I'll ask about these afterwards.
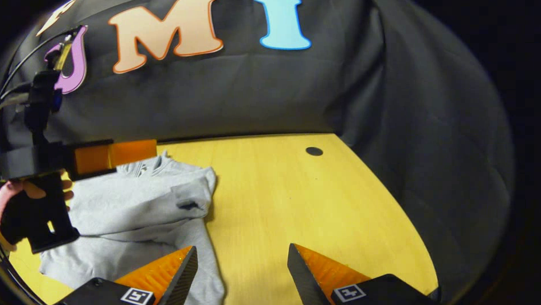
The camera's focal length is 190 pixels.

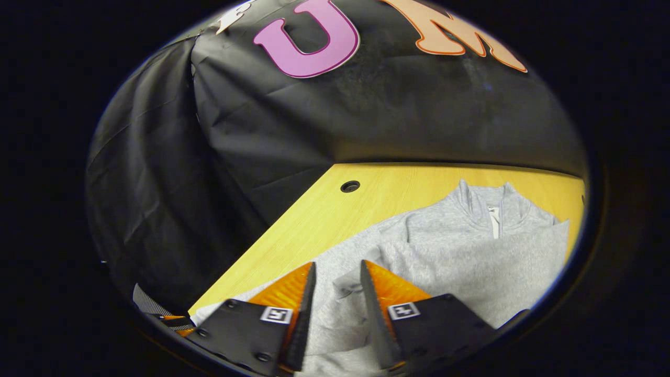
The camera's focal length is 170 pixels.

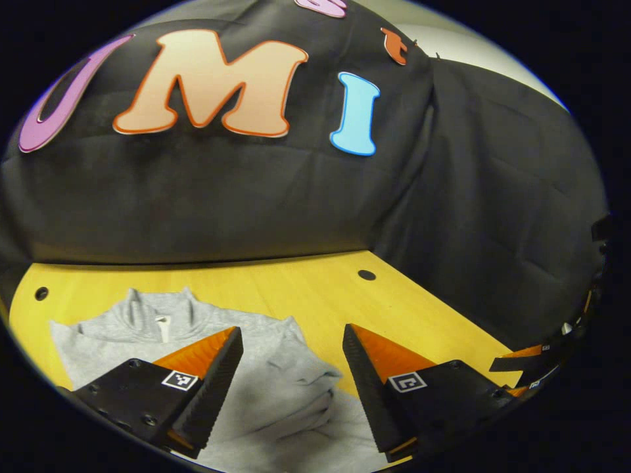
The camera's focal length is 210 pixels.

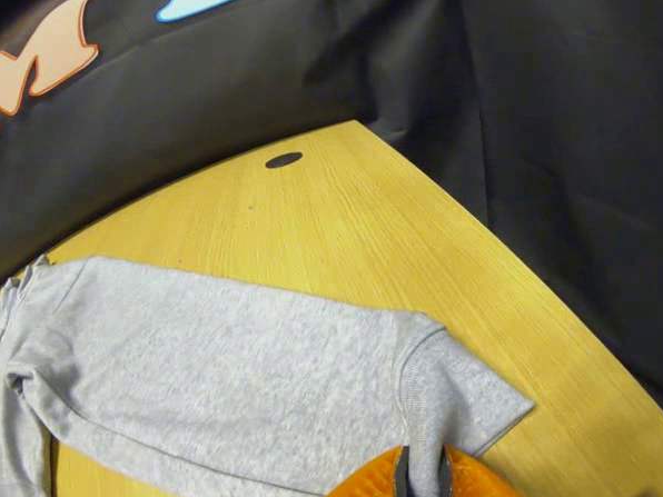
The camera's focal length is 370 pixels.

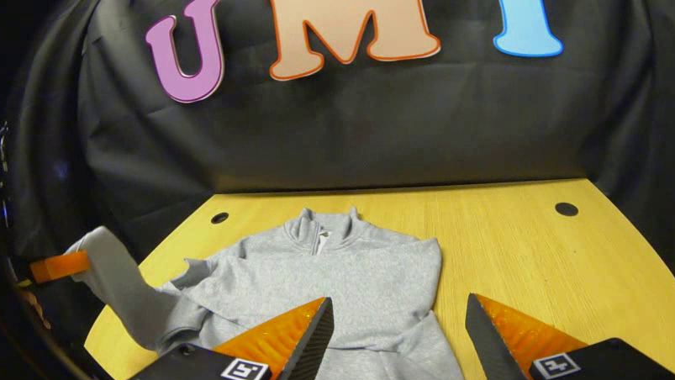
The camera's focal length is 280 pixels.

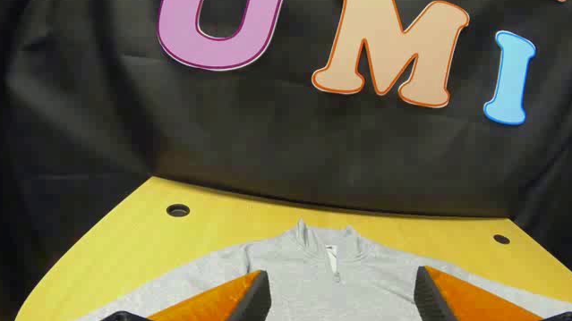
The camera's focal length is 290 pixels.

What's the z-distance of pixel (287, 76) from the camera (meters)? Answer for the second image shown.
Somewhere near 0.372 m.
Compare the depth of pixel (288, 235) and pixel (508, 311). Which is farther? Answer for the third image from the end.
Pixel (288, 235) is more distant.
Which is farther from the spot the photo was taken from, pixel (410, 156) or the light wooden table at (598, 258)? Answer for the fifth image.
Probably pixel (410, 156).
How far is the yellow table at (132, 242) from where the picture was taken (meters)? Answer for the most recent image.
It's roughly 0.452 m from the lens.
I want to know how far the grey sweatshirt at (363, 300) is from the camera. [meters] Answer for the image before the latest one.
The camera is 0.337 m from the grey sweatshirt at (363, 300).
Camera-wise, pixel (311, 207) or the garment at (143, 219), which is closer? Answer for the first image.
The nearer one is the garment at (143, 219).
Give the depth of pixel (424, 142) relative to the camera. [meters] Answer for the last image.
Looks like 0.604 m.
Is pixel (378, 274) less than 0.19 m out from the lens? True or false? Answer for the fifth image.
False
